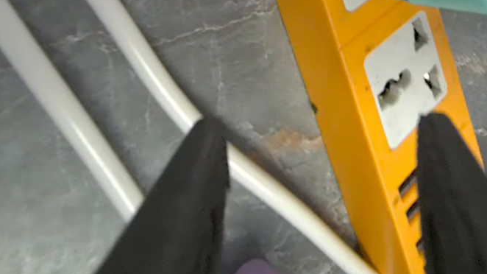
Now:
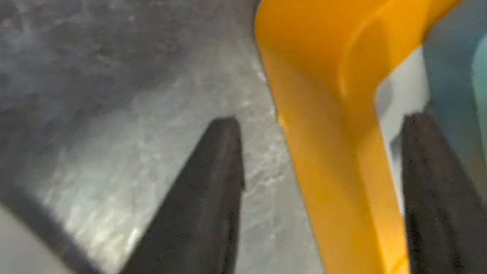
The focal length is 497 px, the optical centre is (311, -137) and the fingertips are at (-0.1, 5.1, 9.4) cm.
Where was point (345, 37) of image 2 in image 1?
out of view
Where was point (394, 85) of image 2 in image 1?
out of view
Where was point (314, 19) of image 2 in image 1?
out of view
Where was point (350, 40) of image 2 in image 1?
out of view
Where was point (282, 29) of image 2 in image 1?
out of view
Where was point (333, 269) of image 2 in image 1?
[312, 91]
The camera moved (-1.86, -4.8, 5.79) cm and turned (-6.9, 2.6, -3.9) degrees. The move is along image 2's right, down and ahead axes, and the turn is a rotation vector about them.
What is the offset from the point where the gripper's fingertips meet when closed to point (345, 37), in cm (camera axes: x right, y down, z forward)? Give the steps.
In image 1: out of view, so can't triangulate
Estimated depth ≈ 10.0 cm
Right of the camera ≈ 0.7 cm
Down from the camera ≈ 3.3 cm
From the fingertips = (right, down, depth) - fingertips = (0.7, 3.3, 10.0) - (-0.1, 5.1, 9.4) = (0.8, -1.8, 0.6) cm
Between the fingers? maybe
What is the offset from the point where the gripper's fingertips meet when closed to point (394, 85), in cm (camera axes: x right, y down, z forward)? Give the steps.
In image 1: out of view, so can't triangulate
Estimated depth ≈ 10.7 cm
Right of the camera ≈ 1.8 cm
Down from the camera ≈ 4.5 cm
From the fingertips = (right, down, depth) - fingertips = (1.8, 4.5, 10.7) - (-0.1, 5.1, 9.4) = (1.9, -0.6, 1.3) cm
Between the fingers? maybe
